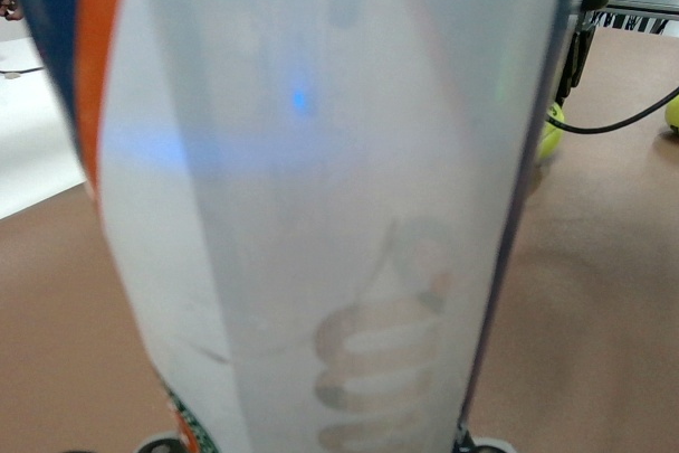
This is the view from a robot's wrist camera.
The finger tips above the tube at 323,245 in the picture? No.
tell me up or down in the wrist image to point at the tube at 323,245 Per the wrist feed, pointing the jaws at the tube at 323,245 needs a move up.
